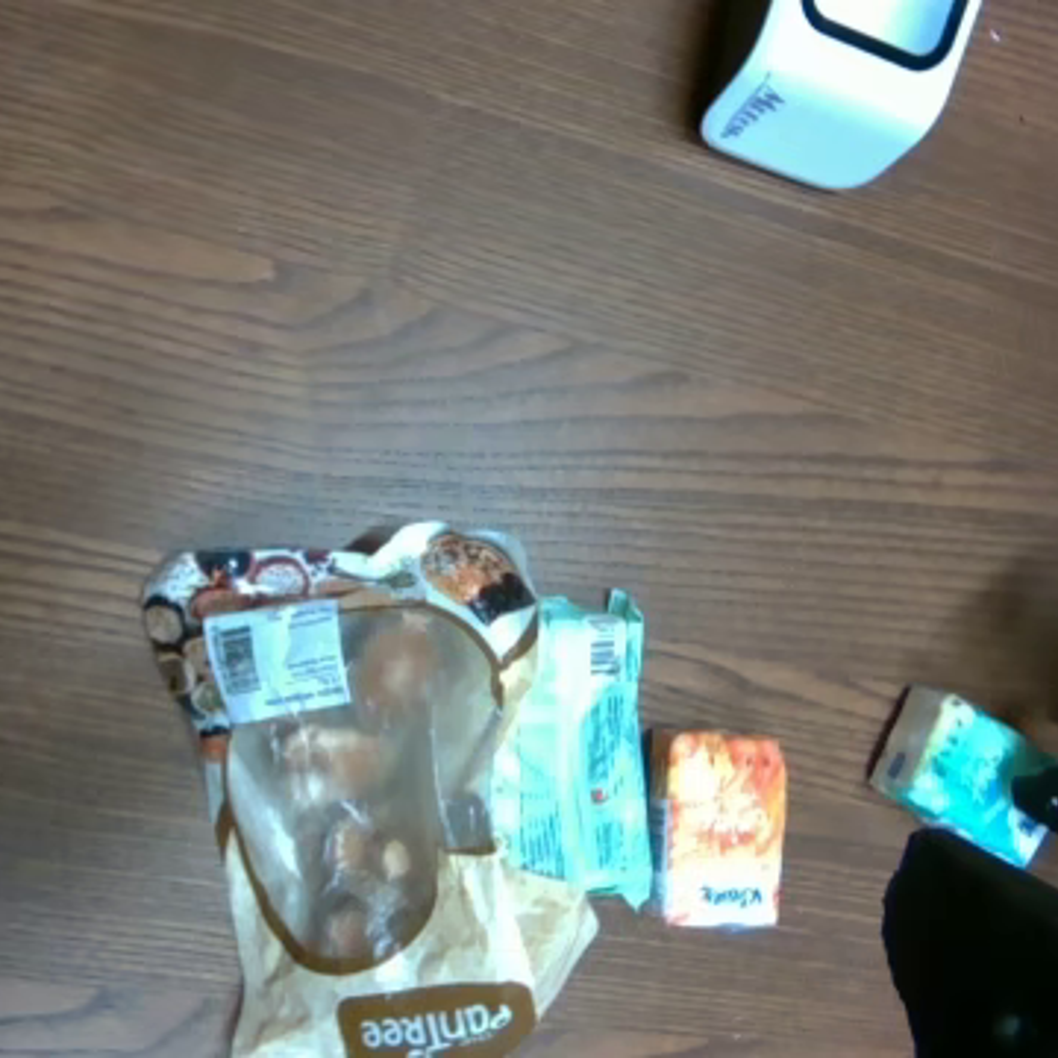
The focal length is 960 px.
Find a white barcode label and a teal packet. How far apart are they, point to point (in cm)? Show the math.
White barcode label: pixel (280, 671), depth: about 33.7 cm
Teal packet: pixel (565, 768), depth: about 37.5 cm
Offset in the image plane: about 11.4 cm
Depth offset = 37.5 - 33.7 = 3.8 cm
Distance = sqrt(offset in the image plane^2 + depth offset^2) = sqrt(11.4^2 + 3.8^2) = 12.0 cm
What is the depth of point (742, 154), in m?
0.433
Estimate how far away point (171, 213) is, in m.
0.375
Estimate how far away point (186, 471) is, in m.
0.369
